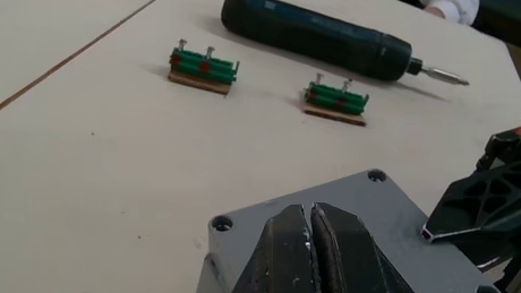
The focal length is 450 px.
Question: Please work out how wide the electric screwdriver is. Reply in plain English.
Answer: About 37 mm across.

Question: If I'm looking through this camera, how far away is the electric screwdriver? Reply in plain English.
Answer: Somewhere near 383 mm.

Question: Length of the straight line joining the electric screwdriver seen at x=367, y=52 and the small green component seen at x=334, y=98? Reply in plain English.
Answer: 80 mm

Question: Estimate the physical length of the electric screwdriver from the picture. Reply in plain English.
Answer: Approximately 235 mm.

